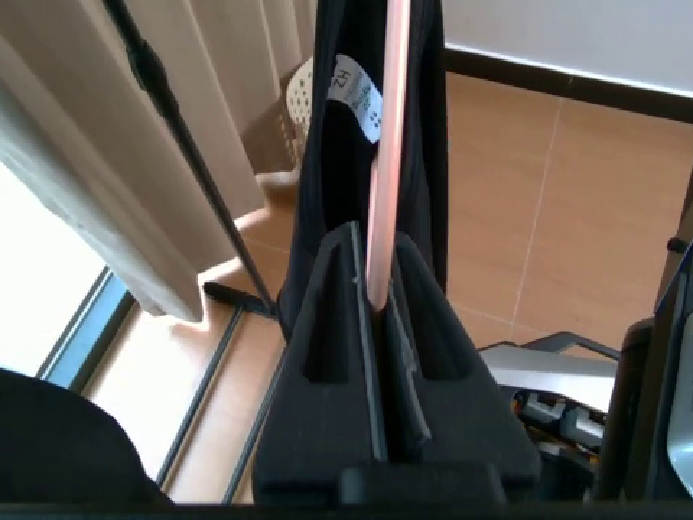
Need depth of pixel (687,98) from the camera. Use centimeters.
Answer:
140.1 cm.
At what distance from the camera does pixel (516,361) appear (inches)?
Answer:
34.8 in.
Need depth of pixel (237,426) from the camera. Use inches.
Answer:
45.7 in.
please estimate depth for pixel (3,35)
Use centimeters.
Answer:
55.1 cm.
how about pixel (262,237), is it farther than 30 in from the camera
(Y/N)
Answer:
Y.
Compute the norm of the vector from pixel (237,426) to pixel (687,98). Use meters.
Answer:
1.567 m.
